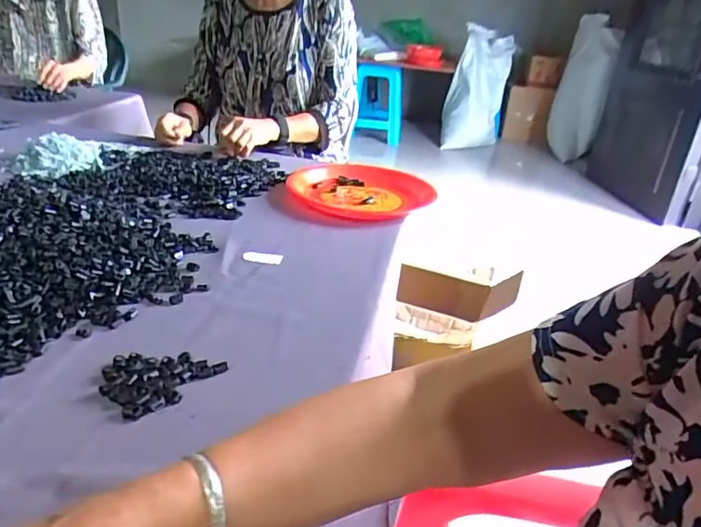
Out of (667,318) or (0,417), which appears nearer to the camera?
(667,318)

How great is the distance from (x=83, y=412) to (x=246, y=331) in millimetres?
171

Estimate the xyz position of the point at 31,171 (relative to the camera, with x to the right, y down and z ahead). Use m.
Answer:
(-0.546, -0.157, 0.911)

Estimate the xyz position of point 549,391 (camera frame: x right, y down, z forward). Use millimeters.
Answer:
(108, 69, 287)

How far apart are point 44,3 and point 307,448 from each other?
1.84 metres

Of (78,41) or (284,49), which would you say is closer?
(284,49)

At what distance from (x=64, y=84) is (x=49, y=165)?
2.375 feet

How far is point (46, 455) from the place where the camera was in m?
0.39

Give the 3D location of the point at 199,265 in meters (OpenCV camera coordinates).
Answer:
(-0.192, 0.003, 0.676)

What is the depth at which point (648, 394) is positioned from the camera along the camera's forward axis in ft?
0.84

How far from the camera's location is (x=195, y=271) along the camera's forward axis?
2.177ft

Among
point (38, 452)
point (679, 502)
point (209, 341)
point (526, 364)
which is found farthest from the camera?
point (209, 341)

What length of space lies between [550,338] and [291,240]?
1.708ft

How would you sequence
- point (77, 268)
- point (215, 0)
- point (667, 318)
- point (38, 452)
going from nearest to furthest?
point (667, 318) → point (38, 452) → point (77, 268) → point (215, 0)

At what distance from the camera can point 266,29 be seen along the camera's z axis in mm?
1253

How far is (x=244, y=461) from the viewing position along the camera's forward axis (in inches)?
11.89

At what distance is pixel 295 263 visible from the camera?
28.21 inches

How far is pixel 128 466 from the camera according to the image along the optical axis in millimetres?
395

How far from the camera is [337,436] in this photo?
1.055ft

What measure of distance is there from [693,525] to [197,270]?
0.57 meters

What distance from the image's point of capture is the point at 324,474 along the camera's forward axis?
0.32m

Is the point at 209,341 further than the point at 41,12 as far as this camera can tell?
No

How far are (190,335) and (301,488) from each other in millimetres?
265
